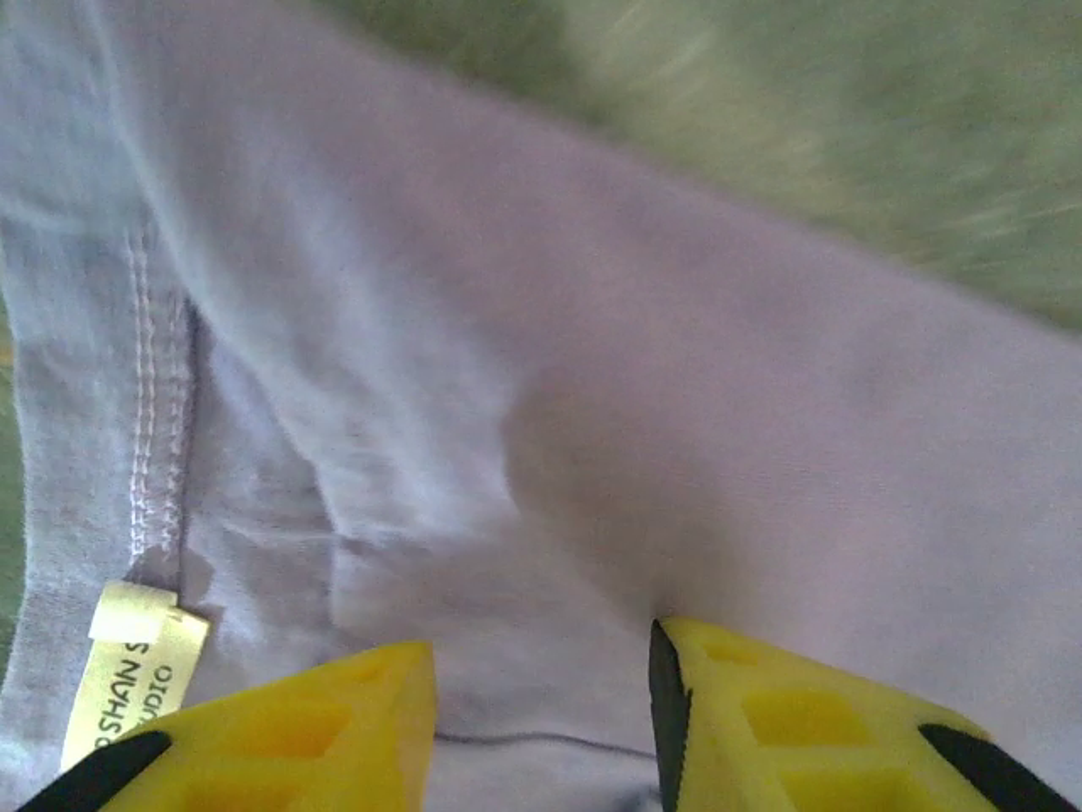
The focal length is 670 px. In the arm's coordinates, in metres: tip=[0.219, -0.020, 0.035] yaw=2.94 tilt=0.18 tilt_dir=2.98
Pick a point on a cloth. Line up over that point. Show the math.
Cloth: at (677, 389)
Spot straight below the gripper: (516, 546)
Error right in the image ≈ 0.027 m
Error up in the image ≈ 0.028 m
Image right, in the arm's axes = (cos(yaw), sin(yaw)) = (cos(2.94), sin(2.94)) = (-0.980, 0.200)
Image up, in the arm's axes = (-sin(yaw), cos(yaw)) = (-0.200, -0.980)
Move = error right * image right + error up * image up = 0.027 * (-0.980, 0.200) + 0.028 * (-0.200, -0.980) = (-0.032, -0.022) m
Goal = tip + move = (0.219, -0.020) + (-0.032, -0.022) = (0.187, -0.042) m
Distance to move = sqrt((-0.032)^2 + (-0.022)^2) = 0.039 m
Lined up to begin with (within 0.02 m)? 0.039 >= 0.02, so no
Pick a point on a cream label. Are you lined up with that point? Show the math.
Cream label: at (127, 677)
Spot straight below the gripper: (516, 546)
Error right in the image ≈ -0.067 m
Error up in the image ≈ -0.015 m
Image right, in the arm's axes = (cos(yaw), sin(yaw)) = (cos(2.94), sin(2.94)) = (-0.980, 0.200)
Image up, in the arm's axes = (-sin(yaw), cos(yaw)) = (-0.200, -0.980)
Move = error right * image right + error up * image up = -0.067 * (-0.980, 0.200) + (-0.015) * (-0.200, -0.980) = (0.069, 0.001) m
Goal = tip + move = (0.219, -0.020) + (0.069, 0.001) = (0.288, -0.019) m
Distance to move = sqrt(0.069^2 + 0.001^2) = 0.069 m
Lined up (within 0.02 m)? 0.069 >= 0.02, so no
